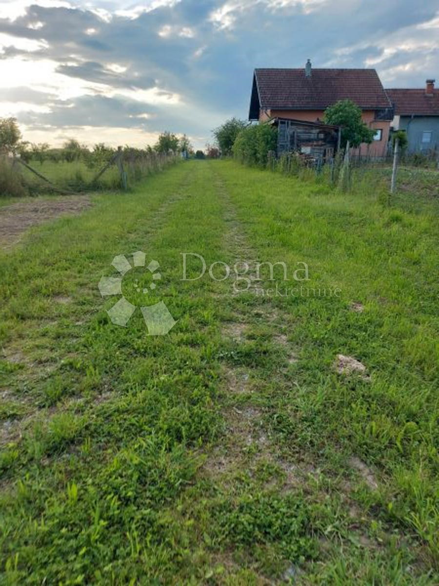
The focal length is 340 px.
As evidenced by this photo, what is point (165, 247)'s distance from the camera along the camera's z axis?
208 inches

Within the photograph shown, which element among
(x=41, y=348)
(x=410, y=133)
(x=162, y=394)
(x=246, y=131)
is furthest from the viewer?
(x=410, y=133)

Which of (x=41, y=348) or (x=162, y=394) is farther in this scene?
(x=41, y=348)

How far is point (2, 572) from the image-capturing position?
1289mm

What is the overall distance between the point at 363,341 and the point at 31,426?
250 centimetres

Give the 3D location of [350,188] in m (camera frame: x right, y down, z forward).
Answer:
(3.37, -2.69, 8.69)

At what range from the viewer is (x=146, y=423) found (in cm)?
201

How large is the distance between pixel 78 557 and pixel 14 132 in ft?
96.7

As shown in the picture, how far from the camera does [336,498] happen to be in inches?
62.9

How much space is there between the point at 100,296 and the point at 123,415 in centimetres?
194

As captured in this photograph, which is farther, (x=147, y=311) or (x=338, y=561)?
(x=147, y=311)

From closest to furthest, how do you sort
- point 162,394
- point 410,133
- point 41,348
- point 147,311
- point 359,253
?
point 162,394, point 41,348, point 147,311, point 359,253, point 410,133

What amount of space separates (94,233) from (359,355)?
4933 mm

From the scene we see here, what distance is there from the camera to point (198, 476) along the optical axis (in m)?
1.70

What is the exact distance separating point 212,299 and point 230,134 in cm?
3487

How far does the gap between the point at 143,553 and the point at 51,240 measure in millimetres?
5201

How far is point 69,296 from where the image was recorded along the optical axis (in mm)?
3695

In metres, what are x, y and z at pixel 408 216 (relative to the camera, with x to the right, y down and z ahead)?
(3.36, -1.36, 5.99)

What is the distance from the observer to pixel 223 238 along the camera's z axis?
5902 mm

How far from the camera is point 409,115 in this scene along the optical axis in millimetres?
26359

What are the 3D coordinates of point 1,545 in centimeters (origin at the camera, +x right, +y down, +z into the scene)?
(-88, 102, 137)

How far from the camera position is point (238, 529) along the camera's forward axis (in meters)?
1.45

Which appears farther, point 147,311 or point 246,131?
point 246,131
